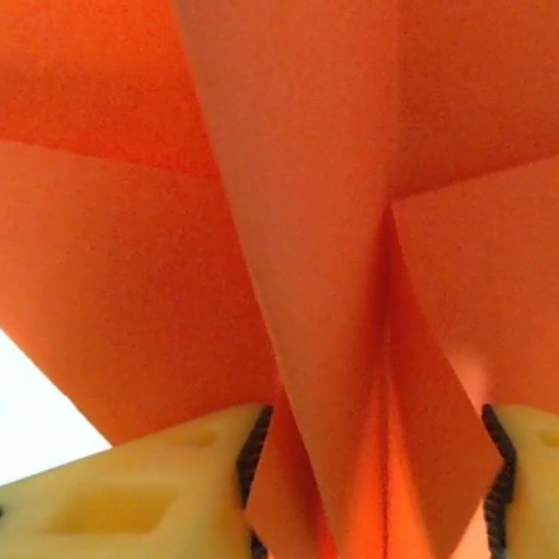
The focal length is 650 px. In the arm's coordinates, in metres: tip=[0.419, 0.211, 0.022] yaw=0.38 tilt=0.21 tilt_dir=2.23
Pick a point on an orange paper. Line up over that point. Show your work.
Orange paper: at (447, 101)
Going straight down, the gripper lands at: (380, 436)
Offset right in the image ~ 0.009 m
Offset up in the image ~ 0.049 m
Image right, in the arm's axes = (cos(yaw), sin(yaw)) = (cos(0.38), sin(0.38)) = (0.929, 0.371)
Image up, in the arm's axes = (-sin(yaw), cos(yaw)) = (-0.371, 0.929)
Move = offset right * image right + offset up * image up = 0.009 * (0.929, 0.371) + 0.049 * (-0.371, 0.929) = (-0.010, 0.049) m
Target = tip + move = (0.419, 0.211) + (-0.010, 0.049) = (0.409, 0.260) m
Length of the move = sqrt((-0.010)**2 + 0.049**2) = 0.050 m
Lined up before the move (within 0.02 m)? 0.050 >= 0.02, so no
